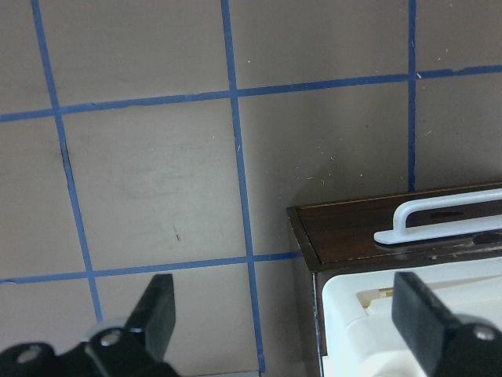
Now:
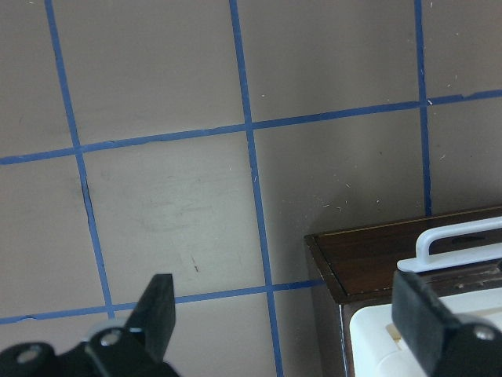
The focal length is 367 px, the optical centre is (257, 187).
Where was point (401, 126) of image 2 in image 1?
[388, 99]
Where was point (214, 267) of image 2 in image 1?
[195, 236]
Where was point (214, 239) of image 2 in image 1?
[196, 208]
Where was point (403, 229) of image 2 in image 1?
[384, 203]
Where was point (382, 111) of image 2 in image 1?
[370, 83]
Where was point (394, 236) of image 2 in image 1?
[374, 210]
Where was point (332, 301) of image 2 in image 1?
[307, 270]
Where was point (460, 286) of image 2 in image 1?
[434, 257]
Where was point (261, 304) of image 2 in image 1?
[242, 274]
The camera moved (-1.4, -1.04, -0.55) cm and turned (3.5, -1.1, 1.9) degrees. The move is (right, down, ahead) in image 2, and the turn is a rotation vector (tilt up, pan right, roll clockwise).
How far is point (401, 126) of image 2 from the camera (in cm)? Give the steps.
Match in image 1: (388, 99)
Lens distortion: small
Without the rotation = (388, 99) rotated by (-3.5, 1.1, -1.9) degrees = (392, 118)
Disparity in x = 392 - 401 = -9 px, too small to triangulate
Depth: about 50.3 cm
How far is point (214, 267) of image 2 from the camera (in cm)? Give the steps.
Match in image 1: (195, 236)
Lens distortion: small
Without the rotation = (195, 236) rotated by (-3.5, 1.1, -1.9) degrees = (204, 261)
Disparity in x = 204 - 214 = -10 px
Pixels from centre = 204 - 257 = -53 px
Depth = (focal length * move right - pixels from centre * move ahead) / disparity = (367 * (-1.4) - (-53) * (-0.55)) / (-10) = (-513.8 - 29.15) / (-10) = -542.95 / (-10) = 54.3 cm
